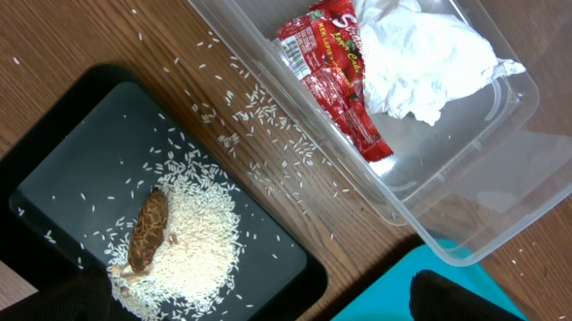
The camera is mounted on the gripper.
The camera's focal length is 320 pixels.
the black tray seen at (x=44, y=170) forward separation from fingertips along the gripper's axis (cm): 18.2
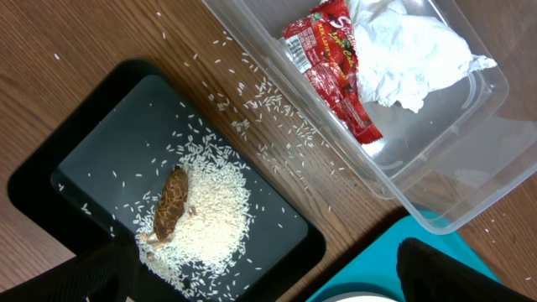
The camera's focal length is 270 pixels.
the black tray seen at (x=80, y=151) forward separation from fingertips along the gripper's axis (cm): 18.2
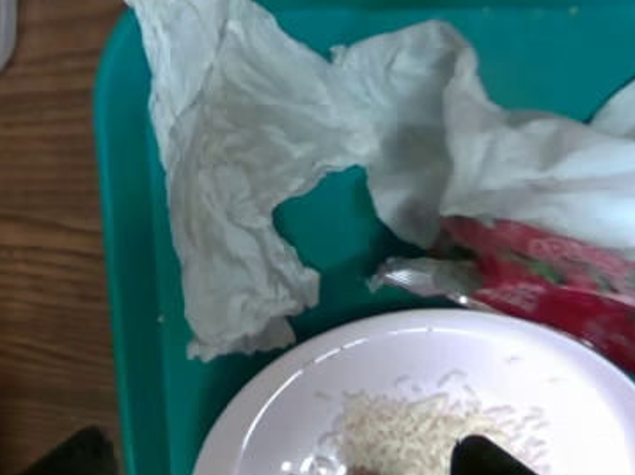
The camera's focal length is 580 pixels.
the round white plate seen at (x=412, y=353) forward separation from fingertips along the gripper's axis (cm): 10.5
